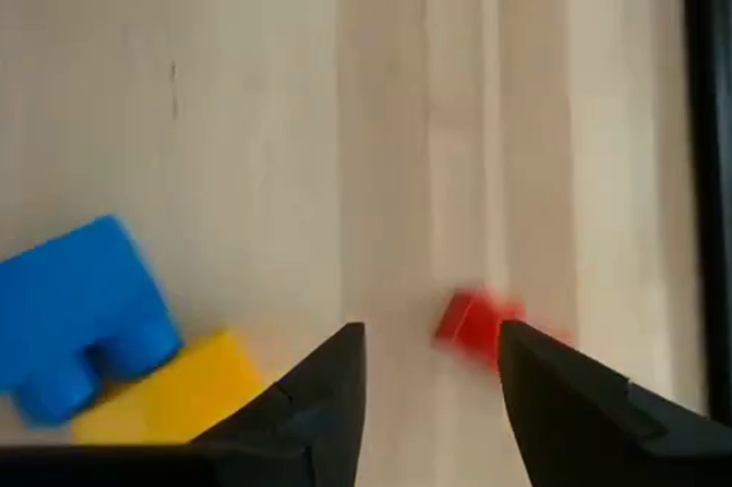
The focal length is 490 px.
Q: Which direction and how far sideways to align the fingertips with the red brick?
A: Right by 3.7 centimeters.
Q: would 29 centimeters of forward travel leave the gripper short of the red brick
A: No.
